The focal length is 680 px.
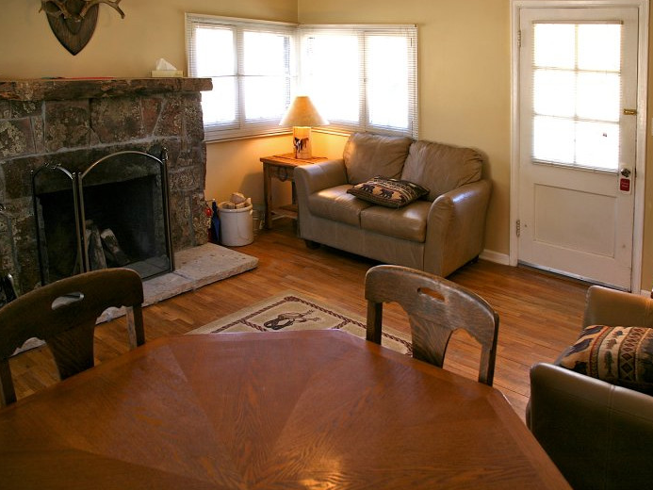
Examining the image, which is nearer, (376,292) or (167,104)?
(376,292)

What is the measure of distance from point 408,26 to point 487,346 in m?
3.95

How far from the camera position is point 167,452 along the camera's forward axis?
1.48 m

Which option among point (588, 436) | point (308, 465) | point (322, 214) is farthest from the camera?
point (322, 214)

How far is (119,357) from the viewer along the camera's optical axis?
192cm

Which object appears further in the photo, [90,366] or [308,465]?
[90,366]

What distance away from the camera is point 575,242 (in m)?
4.66

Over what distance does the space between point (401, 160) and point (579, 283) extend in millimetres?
1622

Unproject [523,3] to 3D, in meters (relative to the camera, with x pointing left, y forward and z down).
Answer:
(-1.32, 4.55, -1.62)

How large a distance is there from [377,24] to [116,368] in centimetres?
431

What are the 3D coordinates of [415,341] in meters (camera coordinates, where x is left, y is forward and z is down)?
(-0.26, 2.01, 0.29)

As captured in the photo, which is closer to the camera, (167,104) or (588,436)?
(588,436)

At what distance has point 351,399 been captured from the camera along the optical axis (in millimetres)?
1689

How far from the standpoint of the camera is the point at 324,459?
1.45m

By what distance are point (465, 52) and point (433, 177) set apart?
36.9 inches

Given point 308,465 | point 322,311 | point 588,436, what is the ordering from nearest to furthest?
point 308,465
point 588,436
point 322,311

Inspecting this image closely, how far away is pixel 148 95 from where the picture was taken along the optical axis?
4682mm

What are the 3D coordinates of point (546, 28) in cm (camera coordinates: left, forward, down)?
(-145, 448, -143)

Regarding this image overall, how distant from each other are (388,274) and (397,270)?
0.03 metres

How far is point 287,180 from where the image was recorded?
579 cm

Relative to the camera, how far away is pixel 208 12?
5369 mm

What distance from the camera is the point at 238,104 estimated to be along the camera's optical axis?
18.9ft

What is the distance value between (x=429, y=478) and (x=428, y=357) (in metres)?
0.63
